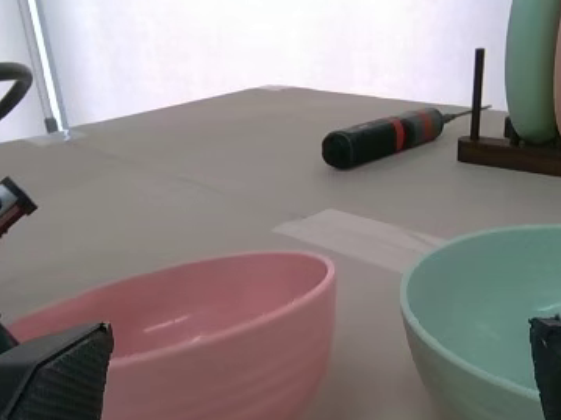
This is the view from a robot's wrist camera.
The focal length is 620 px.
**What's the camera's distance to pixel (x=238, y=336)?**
Roughly 0.173 m.

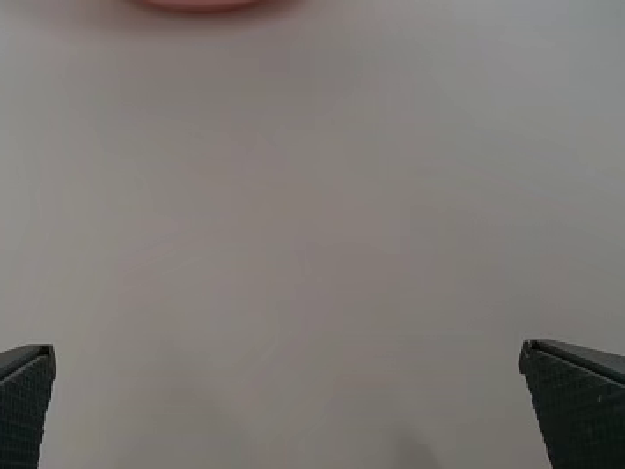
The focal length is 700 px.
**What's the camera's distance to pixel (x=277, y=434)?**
Roughly 0.137 m.

